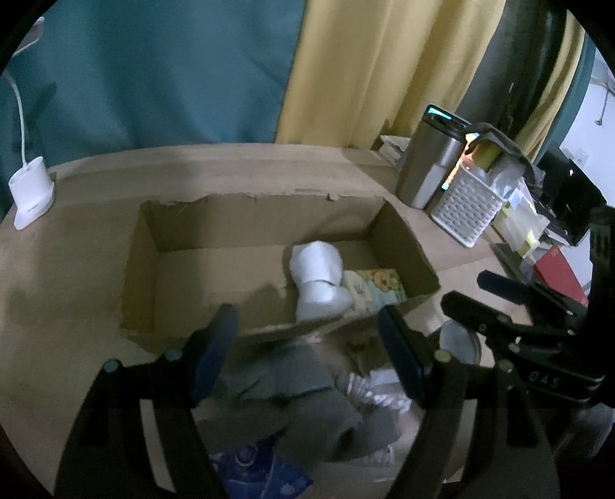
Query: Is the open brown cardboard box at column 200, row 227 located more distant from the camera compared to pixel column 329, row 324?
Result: Yes.
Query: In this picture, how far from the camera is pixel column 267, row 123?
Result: Approximately 40.9 cm.
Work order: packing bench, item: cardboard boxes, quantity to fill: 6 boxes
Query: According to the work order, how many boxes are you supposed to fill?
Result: The work order says to fill 6 boxes.
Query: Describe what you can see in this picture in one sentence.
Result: An open cardboard box holding a few items sits on a wooden surface, with a grey plush-looking object and other things in front of it, a metallic tumbler and a white basket to the right, blue and yellow curtains behind, and black gripper parts in the foreground.
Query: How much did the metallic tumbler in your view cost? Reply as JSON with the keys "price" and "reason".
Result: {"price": null, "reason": "The photo does not show what the tumbler cost."}
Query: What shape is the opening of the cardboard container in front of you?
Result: It is roughly rectangular.
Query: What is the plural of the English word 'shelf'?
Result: Shelves
